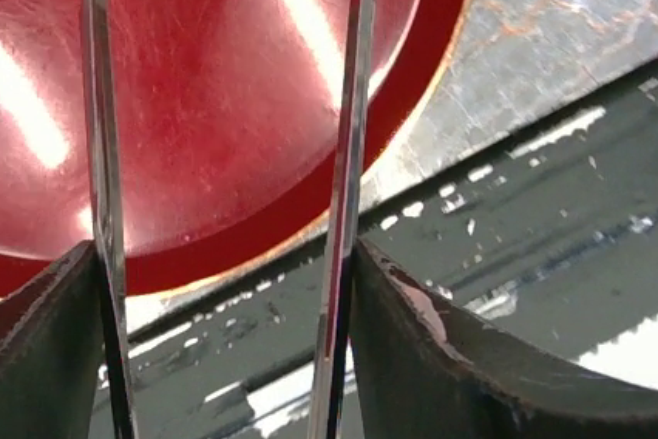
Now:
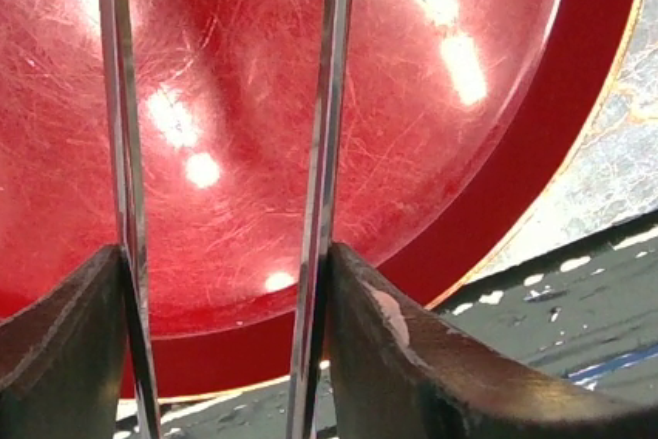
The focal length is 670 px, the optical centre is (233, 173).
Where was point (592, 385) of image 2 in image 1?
[514, 300]
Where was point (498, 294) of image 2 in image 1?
[418, 206]
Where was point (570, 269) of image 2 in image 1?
[478, 179]
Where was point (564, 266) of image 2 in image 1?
[472, 176]
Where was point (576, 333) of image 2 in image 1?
[493, 247]
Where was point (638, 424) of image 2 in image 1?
on the gripper
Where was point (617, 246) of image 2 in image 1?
[513, 154]
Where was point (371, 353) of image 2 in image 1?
on the gripper
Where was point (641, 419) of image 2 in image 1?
on the gripper
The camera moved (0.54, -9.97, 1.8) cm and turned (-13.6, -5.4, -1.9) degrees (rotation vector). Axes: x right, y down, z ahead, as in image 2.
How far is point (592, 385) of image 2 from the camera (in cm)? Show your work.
In image 1: (514, 300)
Lens distortion: small
With the camera's turn undone = (514, 300) rotated by (13.6, 5.4, 1.9) degrees = (584, 152)
Disparity in y = 152 - 385 = -233 px
Pixels from centre = 152 - 173 = -21 px
Depth = (focal length · move down - pixels from centre · move ahead) / disparity = (670 · (-9.97) - (-21) · 1.8) / (-233) = (-6679.9 - (-37.8)) / (-233) = -6642.1 / (-233) = 28.5 cm
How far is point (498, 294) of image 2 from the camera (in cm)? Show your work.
In image 1: (418, 206)
Lens distortion: small
With the camera's turn undone = (418, 206) rotated by (13.6, 5.4, 1.9) degrees = (493, 51)
Disparity in y = 51 - 294 = -243 px
Pixels from centre = 51 - 173 = -122 px
Depth = (focal length · move down - pixels from centre · move ahead) / disparity = (670 · (-9.97) - (-122) · 1.8) / (-243) = (-6679.9 - (-219.6)) / (-243) = -6460.3 / (-243) = 26.6 cm
